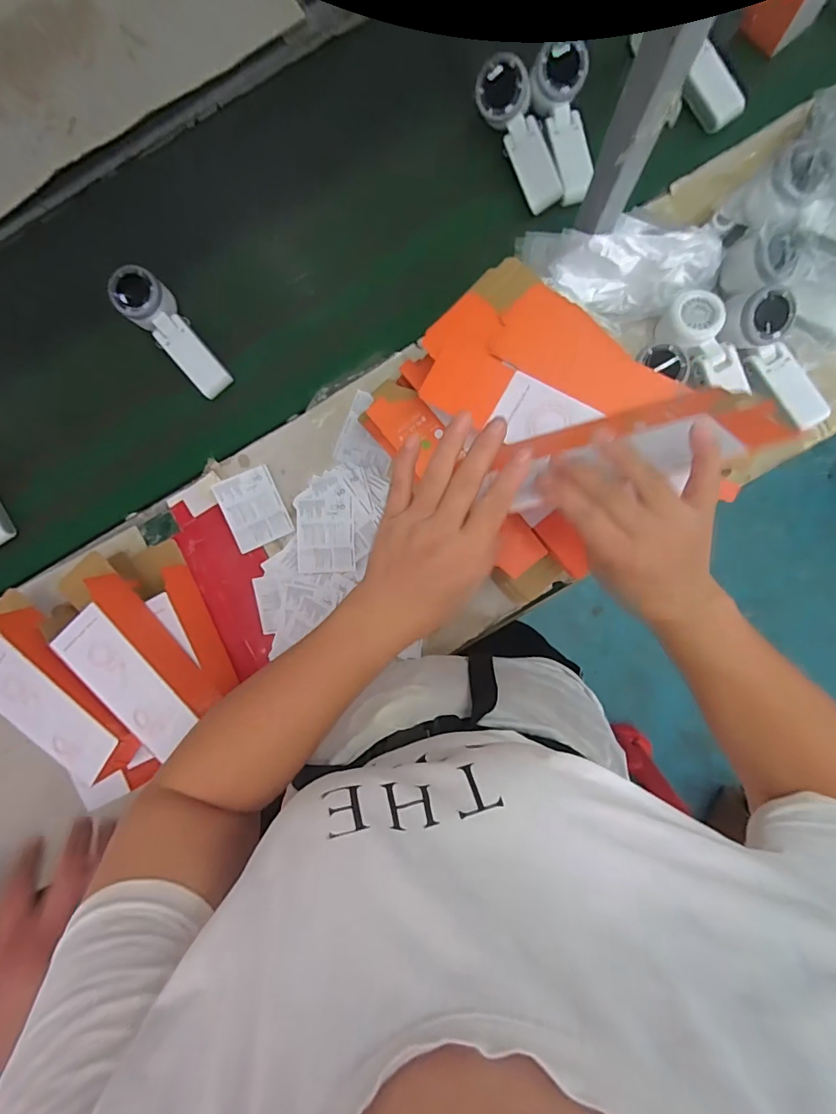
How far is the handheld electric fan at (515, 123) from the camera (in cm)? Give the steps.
Endpoints: (491, 56), (540, 214)
Actual size ~ 19.5 cm
Size in the image = sqrt((540 - 491)**2 + (214 - 56)**2) = 165 px
Focal length ~ 480 px
Distance from the camera = focal length * actual size / size in the image = 480 * 19.5 / 165 = 56.7 cm
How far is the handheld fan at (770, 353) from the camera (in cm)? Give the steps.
Endpoints: (753, 291), (801, 431)
Actual size ~ 16.2 cm
Size in the image = sqrt((801 - 753)**2 + (431 - 291)**2) = 148 px
Distance from the camera = focal length * actual size / size in the image = 480 * 16.2 / 148 = 52.5 cm
